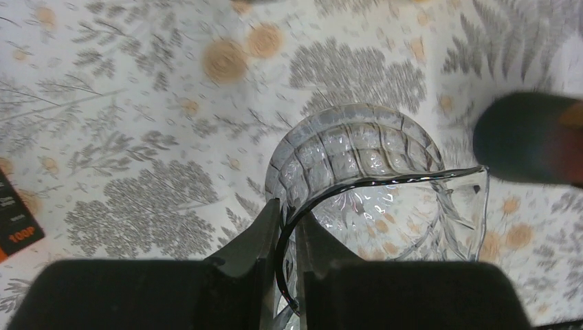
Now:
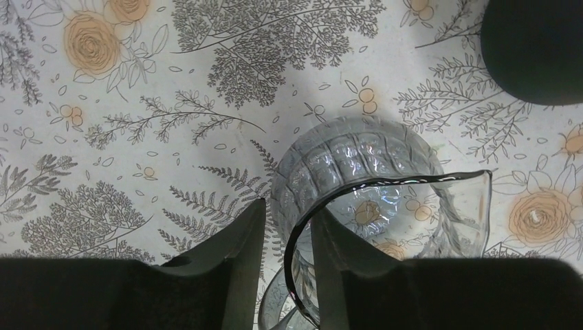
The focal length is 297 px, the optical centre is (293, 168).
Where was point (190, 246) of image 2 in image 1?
[246, 225]
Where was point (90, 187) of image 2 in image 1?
[181, 163]
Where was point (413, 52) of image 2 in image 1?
[435, 130]
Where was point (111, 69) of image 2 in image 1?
[232, 83]
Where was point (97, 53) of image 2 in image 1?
[226, 69]
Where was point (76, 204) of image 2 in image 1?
[164, 174]
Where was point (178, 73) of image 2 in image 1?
[281, 100]
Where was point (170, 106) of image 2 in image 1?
[268, 120]
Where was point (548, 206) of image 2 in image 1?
[487, 242]
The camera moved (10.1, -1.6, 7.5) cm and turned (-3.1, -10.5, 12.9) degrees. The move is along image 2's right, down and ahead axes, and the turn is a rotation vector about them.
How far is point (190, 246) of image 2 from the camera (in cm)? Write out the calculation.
Same point in image 1: (246, 225)
Lens distortion: small
With the camera's turn undone = (246, 225) rotated by (3.1, 10.5, -12.9) degrees = (312, 211)
Disparity in x = 312 - 190 = 122 px
Pixels from centre = 312 - 293 = 19 px
Depth = (focal length * move right - pixels from centre * move ahead) / disparity = (297 * 10.1 - 19 * 7.5) / 122 = (2999.7 - 142.5) / 122 = 2857.2 / 122 = 23.4 cm
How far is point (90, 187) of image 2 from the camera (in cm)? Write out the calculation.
Same point in image 1: (181, 163)
Lens distortion: small
With the camera's turn undone = (181, 163) rotated by (3.1, 10.5, -12.9) degrees = (239, 166)
Disparity in x = 239 - 90 = 149 px
Pixels from centre = 239 - 293 = -54 px
Depth = (focal length * move right - pixels from centre * move ahead) / disparity = (297 * 10.1 - (-54) * 7.5) / 149 = (2999.7 - (-405)) / 149 = 3404.7 / 149 = 22.9 cm
